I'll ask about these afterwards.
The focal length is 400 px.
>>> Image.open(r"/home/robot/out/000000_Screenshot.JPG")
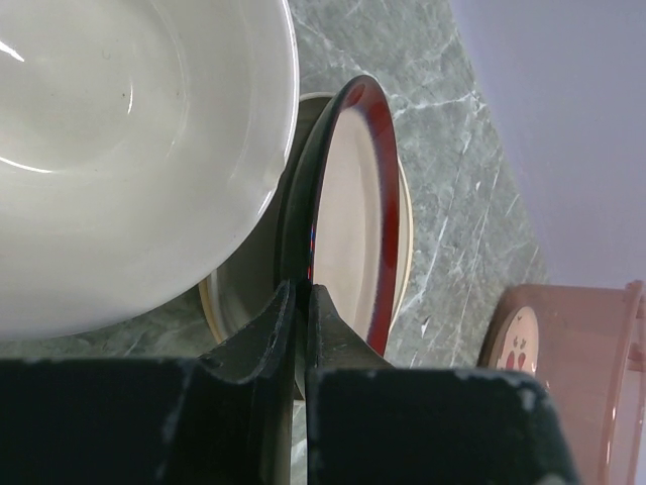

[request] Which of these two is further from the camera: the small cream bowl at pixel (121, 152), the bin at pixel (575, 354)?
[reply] the bin
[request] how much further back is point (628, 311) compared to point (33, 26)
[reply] approximately 34.5cm
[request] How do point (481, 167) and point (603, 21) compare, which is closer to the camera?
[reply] point (603, 21)
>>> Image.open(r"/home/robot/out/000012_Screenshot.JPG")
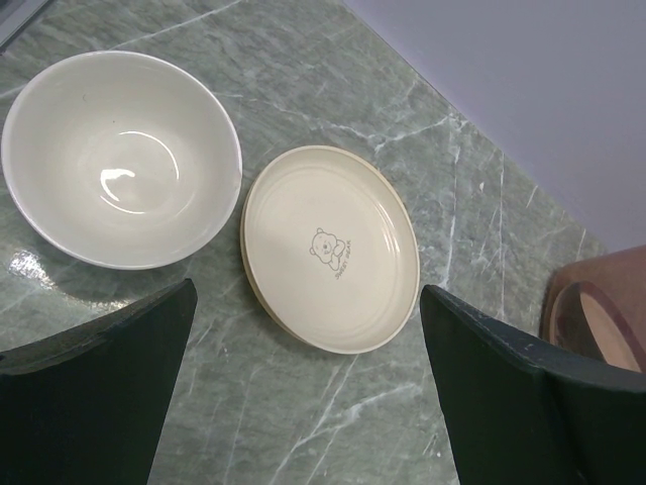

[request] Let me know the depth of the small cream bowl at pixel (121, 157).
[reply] approximately 25.4cm
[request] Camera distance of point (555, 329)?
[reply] approximately 54.2cm
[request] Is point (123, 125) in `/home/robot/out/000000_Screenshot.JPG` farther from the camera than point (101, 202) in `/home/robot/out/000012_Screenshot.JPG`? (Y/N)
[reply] N
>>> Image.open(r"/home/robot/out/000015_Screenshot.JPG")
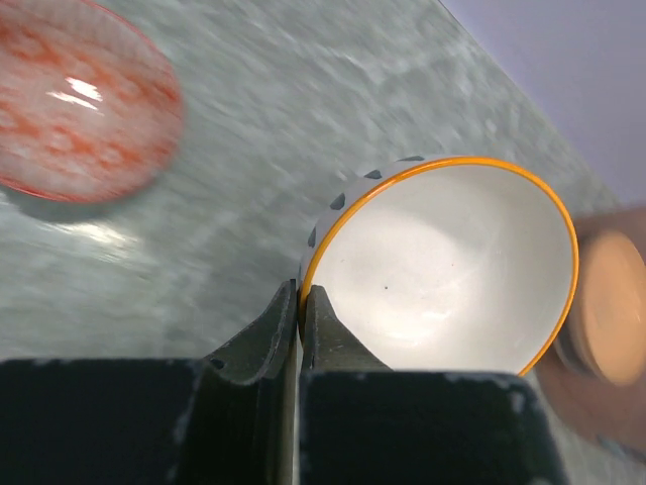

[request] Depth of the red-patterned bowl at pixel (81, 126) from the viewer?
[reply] approximately 25.9cm
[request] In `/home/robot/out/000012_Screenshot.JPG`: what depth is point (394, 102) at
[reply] approximately 50.6cm
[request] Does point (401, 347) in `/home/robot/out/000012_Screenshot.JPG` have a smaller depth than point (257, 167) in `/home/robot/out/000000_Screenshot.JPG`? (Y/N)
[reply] N
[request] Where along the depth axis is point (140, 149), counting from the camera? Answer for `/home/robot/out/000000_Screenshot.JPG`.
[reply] approximately 13.3cm
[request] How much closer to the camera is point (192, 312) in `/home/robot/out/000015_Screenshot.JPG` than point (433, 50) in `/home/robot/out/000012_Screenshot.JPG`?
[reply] 22.6cm
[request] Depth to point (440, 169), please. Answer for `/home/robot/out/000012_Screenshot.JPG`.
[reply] approximately 52.6cm
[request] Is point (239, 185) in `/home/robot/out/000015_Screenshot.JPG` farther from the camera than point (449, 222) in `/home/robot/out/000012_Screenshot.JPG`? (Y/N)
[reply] N
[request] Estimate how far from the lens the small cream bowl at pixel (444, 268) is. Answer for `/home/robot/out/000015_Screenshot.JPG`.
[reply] approximately 18.9cm
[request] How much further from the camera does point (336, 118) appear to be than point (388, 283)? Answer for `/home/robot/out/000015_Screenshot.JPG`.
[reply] approximately 19.2cm
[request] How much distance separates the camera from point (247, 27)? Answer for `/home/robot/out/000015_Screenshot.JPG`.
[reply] approximately 33.8cm
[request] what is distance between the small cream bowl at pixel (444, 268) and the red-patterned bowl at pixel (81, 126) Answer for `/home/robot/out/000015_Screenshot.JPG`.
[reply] approximately 24.6cm
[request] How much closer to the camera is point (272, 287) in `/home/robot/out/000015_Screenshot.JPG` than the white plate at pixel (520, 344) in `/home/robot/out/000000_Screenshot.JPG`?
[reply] 22.6cm
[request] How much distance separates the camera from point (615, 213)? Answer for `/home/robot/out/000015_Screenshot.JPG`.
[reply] approximately 51.5cm
